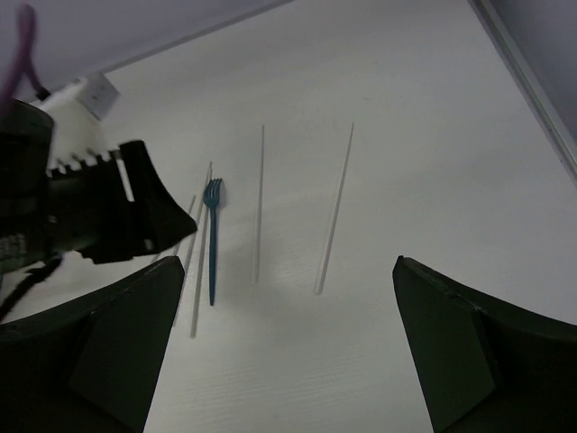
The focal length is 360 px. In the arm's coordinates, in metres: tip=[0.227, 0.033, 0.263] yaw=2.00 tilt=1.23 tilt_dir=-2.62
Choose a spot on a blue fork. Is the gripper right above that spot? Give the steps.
Blue fork: pixel (213, 188)
Spot straight below the gripper: (350, 317)
Gap right in the picture ≈ -0.176 m
Gap up in the picture ≈ 0.174 m
Picture right, in the arm's axes = (cos(yaw), sin(yaw)) = (cos(2.00), sin(2.00)) = (-0.416, 0.909)
Picture up, in the arm's axes = (-sin(yaw), cos(yaw)) = (-0.909, -0.416)
Move = gap right × picture right + gap up × picture up = -0.176 × (-0.416, 0.909) + 0.174 × (-0.909, -0.416) = (-0.085, -0.232) m
Target = tip + move = (0.227, 0.033) + (-0.085, -0.232) = (0.142, -0.199) m
Distance to move = √((-0.085)² + (-0.232)²) = 0.247 m
Lined up (within 0.02 m)? 0.247 ≥ 0.02, so no
